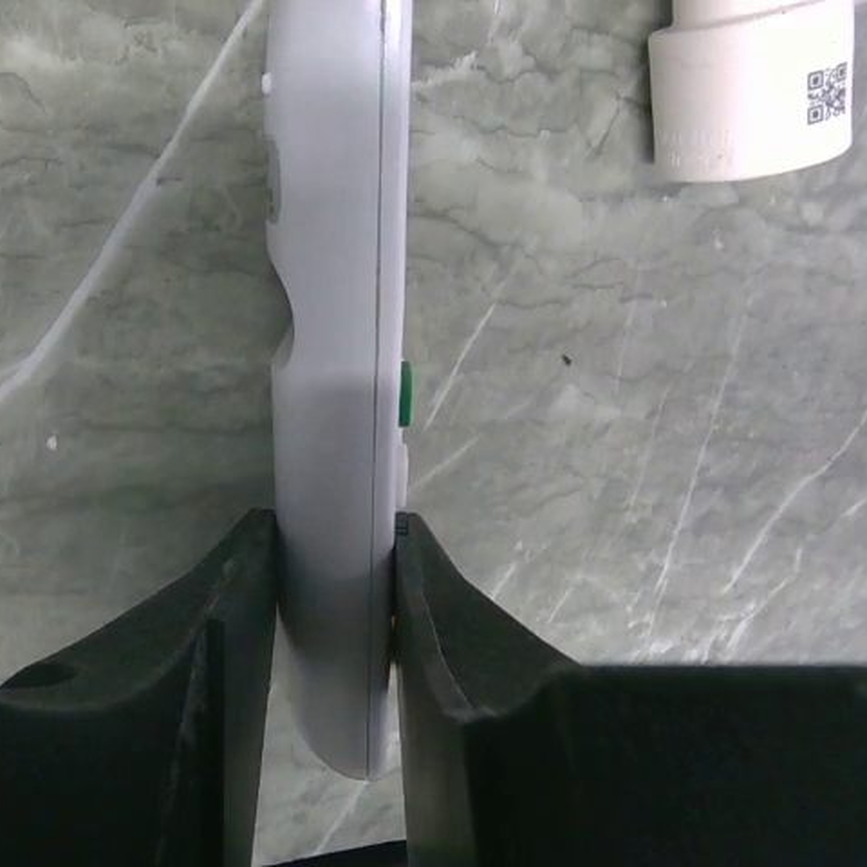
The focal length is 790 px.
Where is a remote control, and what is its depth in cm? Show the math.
Location: (333, 270)
Edge pixels: (270, 387), (399, 389)
Apparent size = sqrt((399 - 270)^2 + (389 - 387)^2) = 129 px
True size ≈ 2.0 cm
Depth = focal length * true size / apparent size = 790 * 2.0 / 129 = 12.2 cm
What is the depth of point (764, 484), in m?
0.24
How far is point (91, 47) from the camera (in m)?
0.12
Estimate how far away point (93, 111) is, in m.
0.12
